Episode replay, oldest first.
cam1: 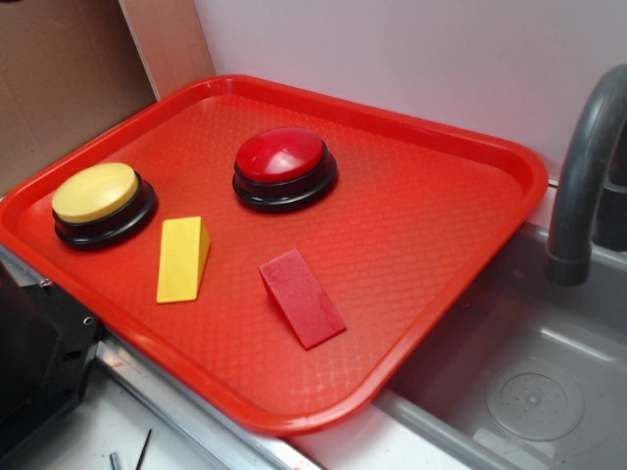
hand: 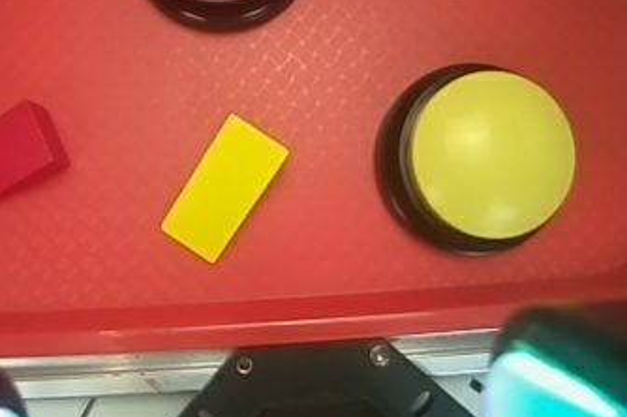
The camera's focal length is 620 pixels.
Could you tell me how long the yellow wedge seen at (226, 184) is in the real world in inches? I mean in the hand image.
2.5 inches.
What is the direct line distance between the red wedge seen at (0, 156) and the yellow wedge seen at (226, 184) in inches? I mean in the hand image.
4.0 inches.
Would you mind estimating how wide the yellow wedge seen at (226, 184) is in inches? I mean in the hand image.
1.2 inches.
